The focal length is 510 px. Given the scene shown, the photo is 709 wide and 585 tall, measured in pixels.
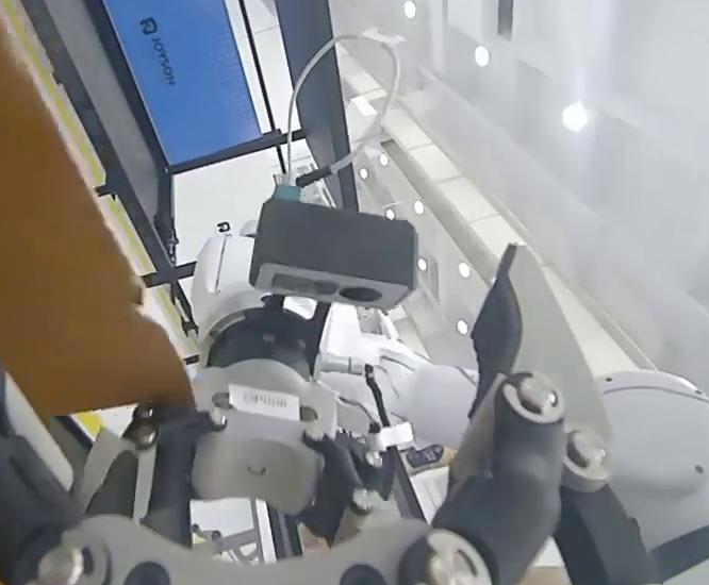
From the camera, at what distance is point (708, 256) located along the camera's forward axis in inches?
188.83

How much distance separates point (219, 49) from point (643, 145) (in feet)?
13.17

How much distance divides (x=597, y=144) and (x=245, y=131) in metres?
3.82

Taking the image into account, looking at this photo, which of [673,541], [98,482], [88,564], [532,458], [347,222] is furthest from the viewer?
[673,541]

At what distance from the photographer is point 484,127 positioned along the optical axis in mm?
6006

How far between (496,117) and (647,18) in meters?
1.79

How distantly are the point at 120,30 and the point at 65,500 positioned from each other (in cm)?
291.5

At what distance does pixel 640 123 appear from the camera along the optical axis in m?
4.75

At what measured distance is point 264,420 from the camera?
22.9 cm

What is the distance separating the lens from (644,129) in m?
4.74

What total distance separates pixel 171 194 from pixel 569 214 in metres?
5.52

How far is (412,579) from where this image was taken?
65 mm

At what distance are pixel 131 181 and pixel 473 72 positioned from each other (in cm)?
581.7

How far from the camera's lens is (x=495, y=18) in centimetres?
529.4

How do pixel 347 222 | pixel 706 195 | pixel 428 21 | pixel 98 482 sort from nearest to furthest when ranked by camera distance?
1. pixel 98 482
2. pixel 347 222
3. pixel 706 195
4. pixel 428 21

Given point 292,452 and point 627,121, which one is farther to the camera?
point 627,121

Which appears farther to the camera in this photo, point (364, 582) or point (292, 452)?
point (292, 452)

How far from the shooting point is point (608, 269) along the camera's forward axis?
564.2 cm

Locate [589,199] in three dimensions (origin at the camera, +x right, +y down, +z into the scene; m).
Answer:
(2.423, -0.980, 5.667)

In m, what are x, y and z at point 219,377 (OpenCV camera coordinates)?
(-0.066, 0.042, 0.249)

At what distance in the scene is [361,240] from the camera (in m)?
0.21

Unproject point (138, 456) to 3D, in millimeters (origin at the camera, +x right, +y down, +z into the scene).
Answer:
(-83, 65, 195)

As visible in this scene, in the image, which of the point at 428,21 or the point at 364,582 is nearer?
the point at 364,582
